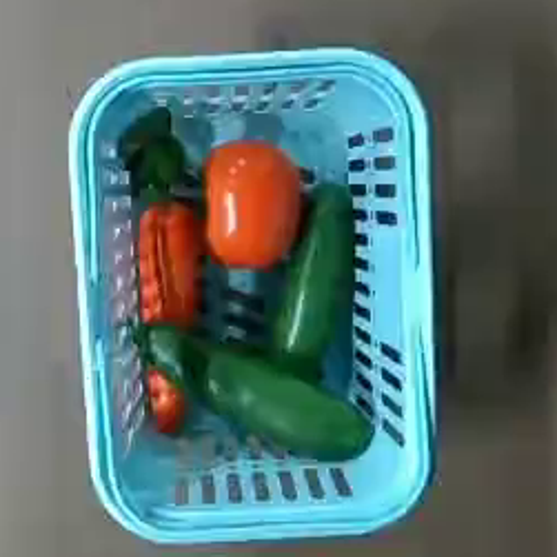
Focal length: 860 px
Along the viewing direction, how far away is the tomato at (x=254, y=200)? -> Roughly 54.8 centimetres
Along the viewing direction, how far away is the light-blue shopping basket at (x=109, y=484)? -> Roughly 48.4 centimetres
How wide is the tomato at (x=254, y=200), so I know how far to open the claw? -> Roughly 6.3 centimetres
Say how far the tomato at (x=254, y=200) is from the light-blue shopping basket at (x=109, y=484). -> Roughly 19.7 centimetres
